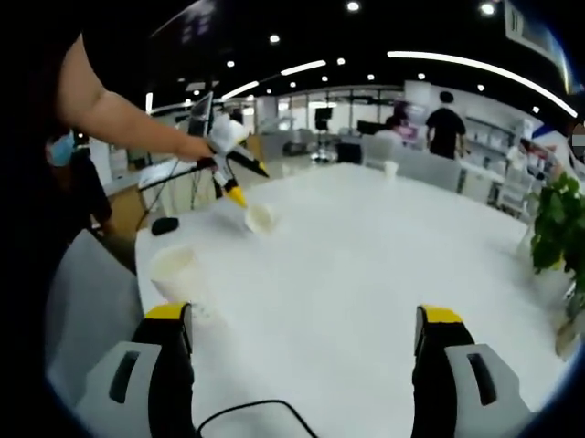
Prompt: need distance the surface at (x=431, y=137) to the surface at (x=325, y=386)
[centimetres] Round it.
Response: 283 cm

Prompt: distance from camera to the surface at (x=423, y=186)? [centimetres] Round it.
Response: 84 cm

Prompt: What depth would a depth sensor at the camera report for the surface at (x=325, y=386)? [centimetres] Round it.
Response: 16 cm

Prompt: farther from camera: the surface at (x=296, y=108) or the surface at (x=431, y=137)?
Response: the surface at (x=296, y=108)

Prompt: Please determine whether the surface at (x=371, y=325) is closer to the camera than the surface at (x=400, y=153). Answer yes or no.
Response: yes

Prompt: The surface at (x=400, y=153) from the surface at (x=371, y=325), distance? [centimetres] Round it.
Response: 108 cm

